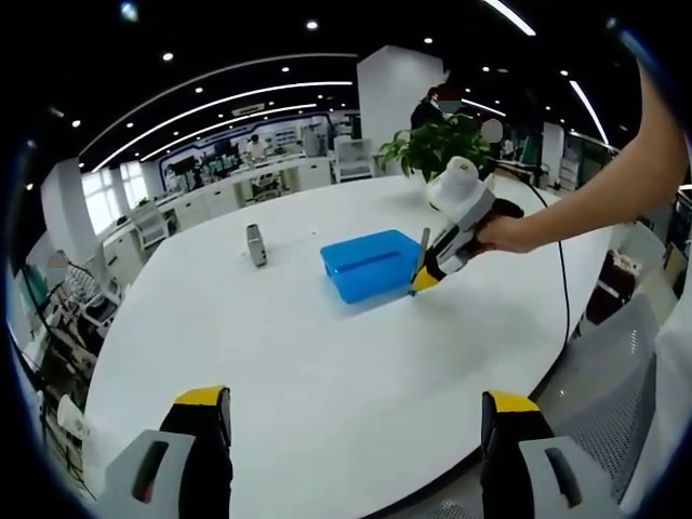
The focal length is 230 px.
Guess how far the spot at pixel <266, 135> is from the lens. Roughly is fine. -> Close to 431 centimeters.
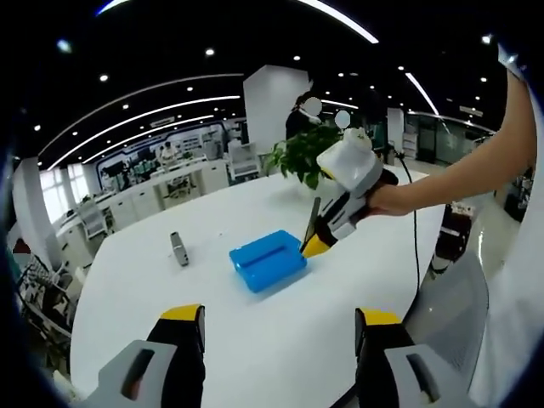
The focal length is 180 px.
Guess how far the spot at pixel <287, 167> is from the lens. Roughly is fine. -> Close to 74 centimeters.
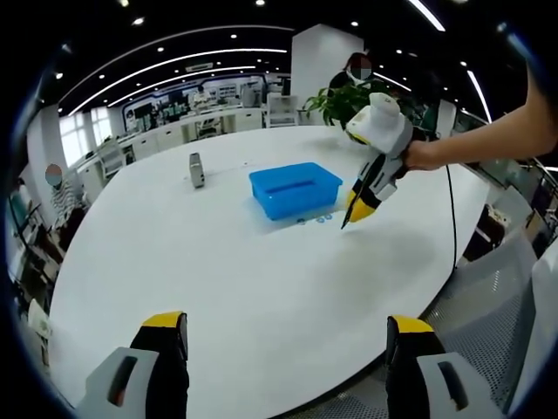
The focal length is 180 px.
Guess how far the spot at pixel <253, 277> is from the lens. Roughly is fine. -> Close to 25 centimeters.
